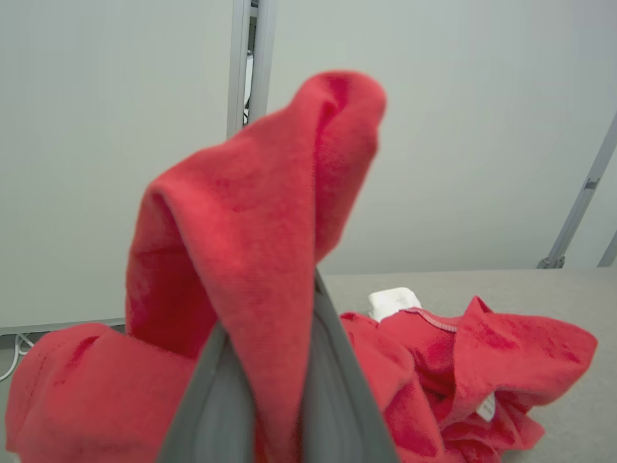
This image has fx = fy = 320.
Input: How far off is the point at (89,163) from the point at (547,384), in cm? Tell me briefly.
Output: ~71.1 cm
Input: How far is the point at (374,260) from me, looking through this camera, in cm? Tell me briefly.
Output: Its depth is about 91.8 cm.
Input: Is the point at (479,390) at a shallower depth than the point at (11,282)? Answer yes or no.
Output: Yes
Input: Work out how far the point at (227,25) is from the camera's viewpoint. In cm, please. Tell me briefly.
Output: About 54.9 cm from the camera.
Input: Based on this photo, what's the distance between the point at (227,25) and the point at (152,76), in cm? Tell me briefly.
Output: They're about 16.5 cm apart.
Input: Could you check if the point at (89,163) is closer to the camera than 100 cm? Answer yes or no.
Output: Yes
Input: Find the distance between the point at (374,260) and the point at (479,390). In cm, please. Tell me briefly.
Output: approx 72.0 cm
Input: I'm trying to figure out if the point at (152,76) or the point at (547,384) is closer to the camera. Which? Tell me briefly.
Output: The point at (547,384), by the look of it.
